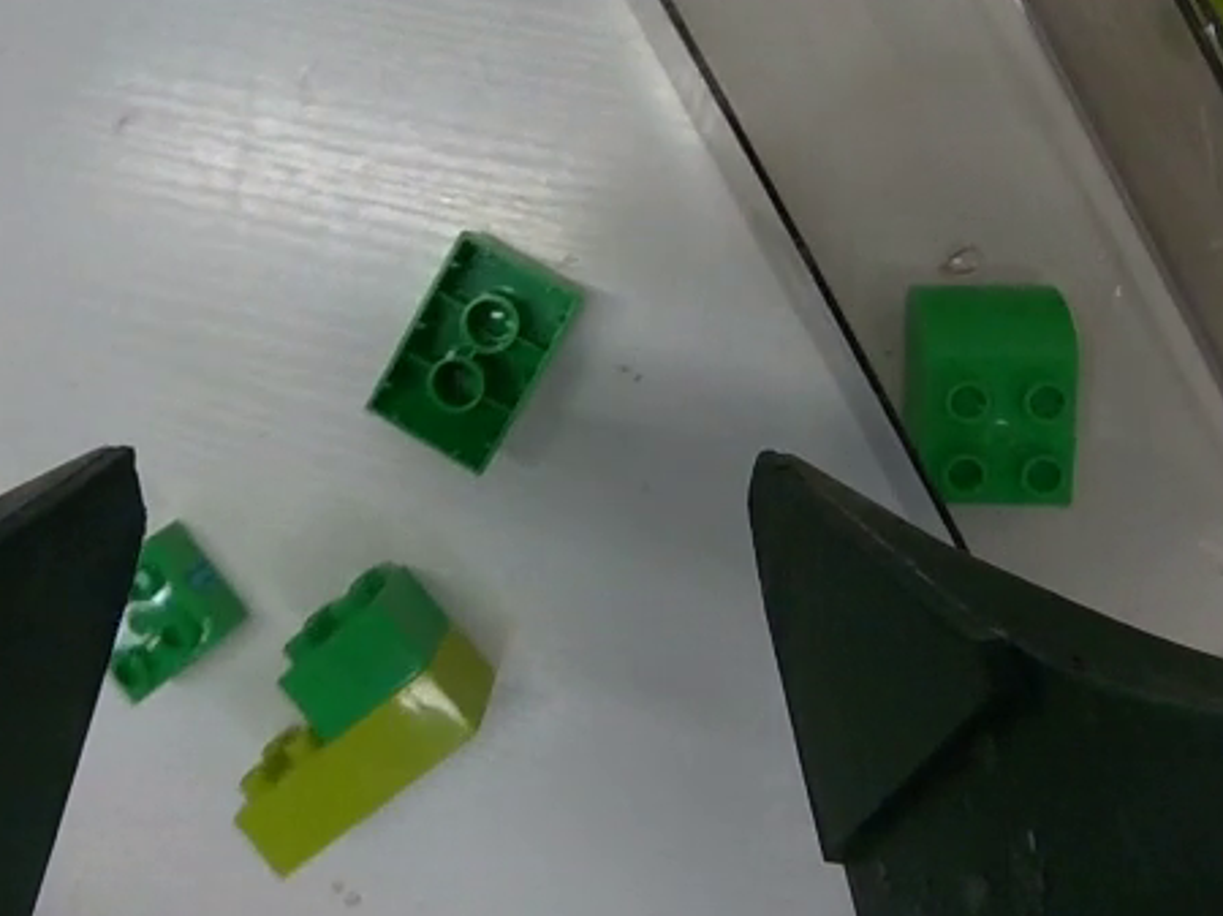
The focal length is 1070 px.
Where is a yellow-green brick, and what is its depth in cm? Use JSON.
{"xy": [311, 792], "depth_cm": 24.8}
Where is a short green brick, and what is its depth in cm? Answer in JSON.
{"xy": [365, 642], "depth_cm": 24.4}
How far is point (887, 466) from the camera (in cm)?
25.4
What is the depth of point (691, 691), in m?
0.27
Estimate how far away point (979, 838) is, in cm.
8.1
